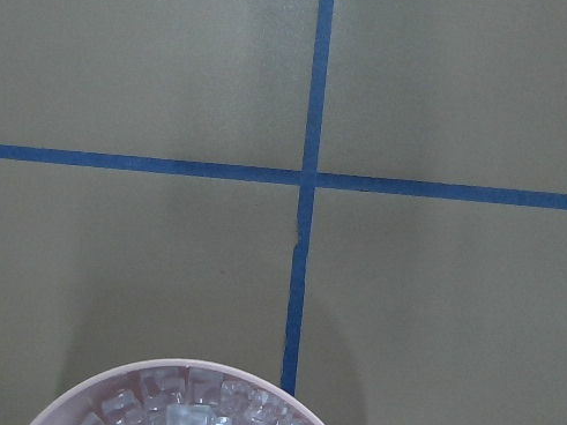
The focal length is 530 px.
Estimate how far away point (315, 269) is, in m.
0.36
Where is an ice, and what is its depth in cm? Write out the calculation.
Position in the image: (188, 422)
Endpoints: (166, 423), (211, 423)
Span in the image = 211 - 166 = 45 px
Actual span: about 2.5 cm
Depth = focal length * actual span / span in the image = 530 * 2.5 / 45 = 29.4 cm
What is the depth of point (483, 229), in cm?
35.0
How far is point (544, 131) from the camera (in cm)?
35.1
